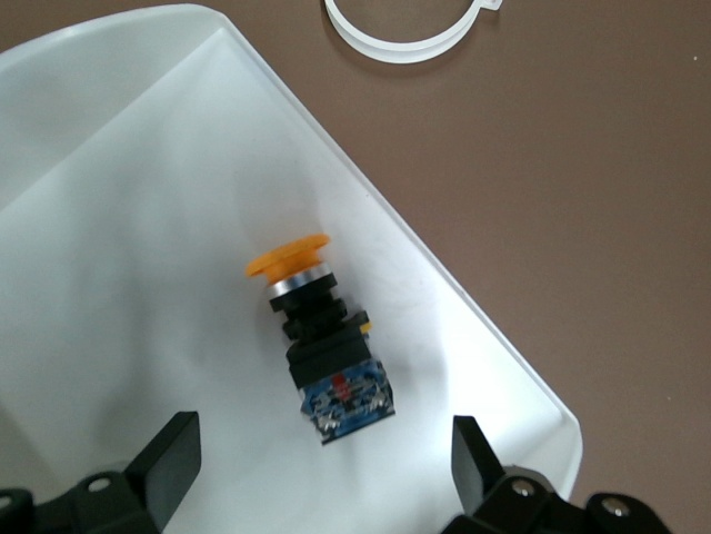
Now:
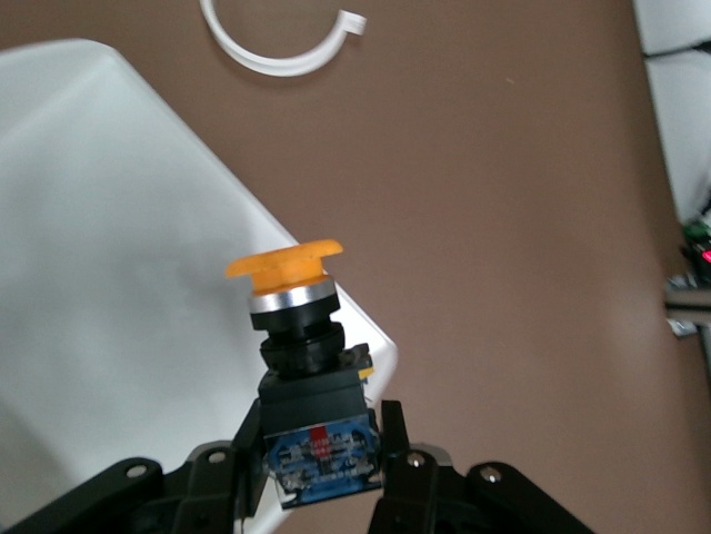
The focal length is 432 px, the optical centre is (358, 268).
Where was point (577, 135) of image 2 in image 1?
out of view
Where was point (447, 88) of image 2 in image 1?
[604, 74]
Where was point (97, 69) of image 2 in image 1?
[209, 41]
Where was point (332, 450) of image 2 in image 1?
moved
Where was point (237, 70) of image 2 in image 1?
[353, 57]
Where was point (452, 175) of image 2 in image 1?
[606, 181]
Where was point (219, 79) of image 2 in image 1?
[333, 68]
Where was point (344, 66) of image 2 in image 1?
[477, 50]
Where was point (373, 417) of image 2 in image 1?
on the gripper
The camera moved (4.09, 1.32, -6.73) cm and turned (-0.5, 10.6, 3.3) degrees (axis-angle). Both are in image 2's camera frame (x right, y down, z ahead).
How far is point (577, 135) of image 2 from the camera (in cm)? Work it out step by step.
Match in image 1: out of view, so can't triangulate
Depth ≈ 54.3 cm
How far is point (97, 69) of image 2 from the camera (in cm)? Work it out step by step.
Match in image 1: (209, 41)
Lens distortion: small
Corrected for the turn = (209, 41) rotated by (0.5, -10.6, -3.3) degrees = (96, 27)
Shift in y = 27 - 69 = -42 px
Pixels from centre = 27 - 268 = -241 px
Depth = (focal length × move down - pixels from centre × move ahead) / shift = (432 × 1.32 - (-241) × (-6.73)) / (-42) = (570.24 - 1621.93) / (-42) = -1051.69 / (-42) = 25.0 cm
